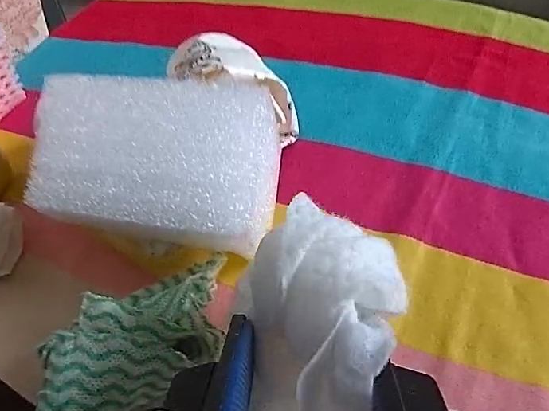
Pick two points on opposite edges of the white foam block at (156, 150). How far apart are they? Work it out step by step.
True size ≈ 5.3 cm
Endpoints: (145, 237), (166, 79)
Size in the image = √((166 - 145)² + (237 - 79)²) = 159 px
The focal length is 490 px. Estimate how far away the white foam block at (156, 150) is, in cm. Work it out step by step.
Distance from the camera = focal length · true size / size in the image = 490 · 5.3 / 159 = 16.3 cm
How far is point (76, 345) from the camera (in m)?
0.145
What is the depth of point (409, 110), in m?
0.255
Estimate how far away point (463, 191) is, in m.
0.216
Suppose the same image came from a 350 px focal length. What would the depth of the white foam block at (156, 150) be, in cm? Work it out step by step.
Distance from the camera = focal length · true size / size in the image = 350 · 5.3 / 159 = 11.7 cm
